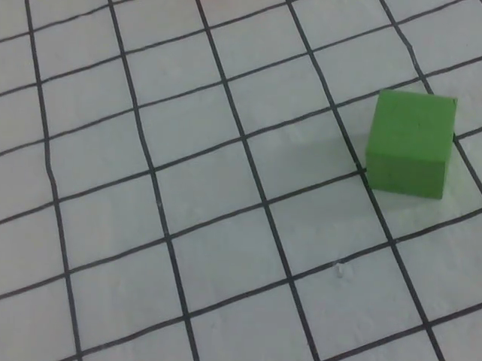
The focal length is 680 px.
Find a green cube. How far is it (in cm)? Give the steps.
Pixel: (413, 142)
Endpoints: (402, 194), (418, 93)
Size in the image = sqrt((418 - 402)^2 + (194 - 93)^2) = 102 px
Actual size: about 4.6 cm
Depth = focal length * actual size / size in the image = 680 * 4.6 / 102 = 30.7 cm
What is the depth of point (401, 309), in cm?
28.3
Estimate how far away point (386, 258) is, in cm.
29.6
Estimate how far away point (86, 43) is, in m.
0.38
